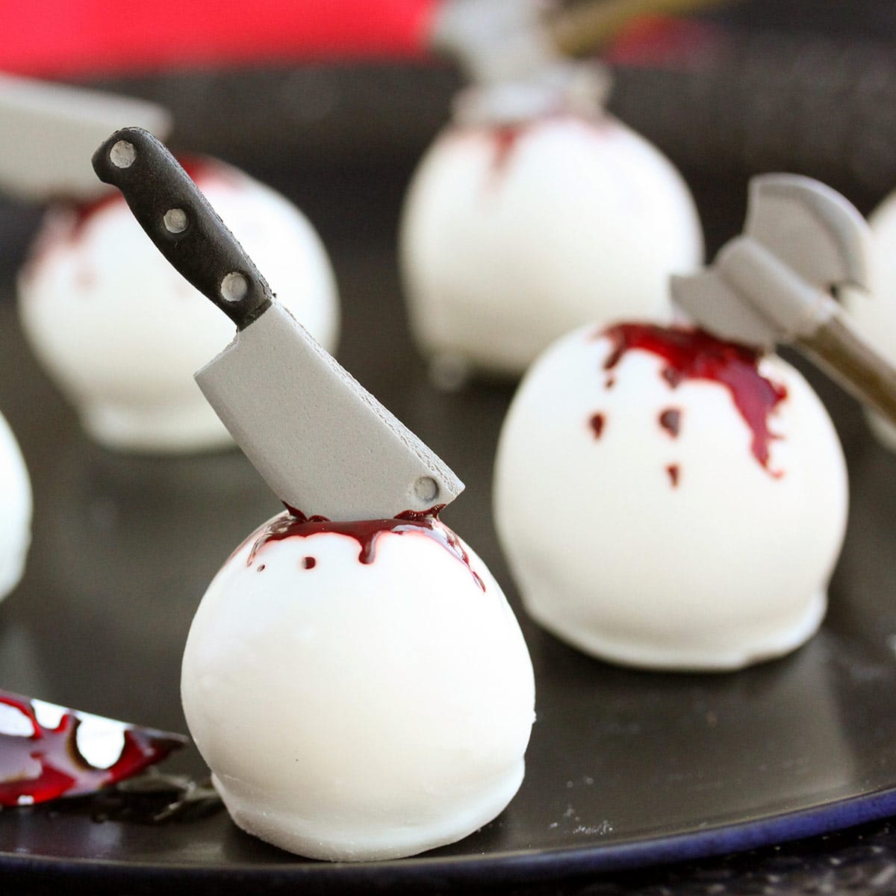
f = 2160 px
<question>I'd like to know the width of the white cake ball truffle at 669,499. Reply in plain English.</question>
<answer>Somewhere near 4.2 centimetres.</answer>
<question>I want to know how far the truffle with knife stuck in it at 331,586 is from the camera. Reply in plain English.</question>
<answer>21.1 centimetres, roughly.</answer>
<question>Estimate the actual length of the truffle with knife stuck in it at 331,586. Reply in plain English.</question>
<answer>About 7.5 centimetres.</answer>
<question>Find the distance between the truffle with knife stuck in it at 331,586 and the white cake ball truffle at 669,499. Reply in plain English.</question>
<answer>5.7 centimetres or so.</answer>
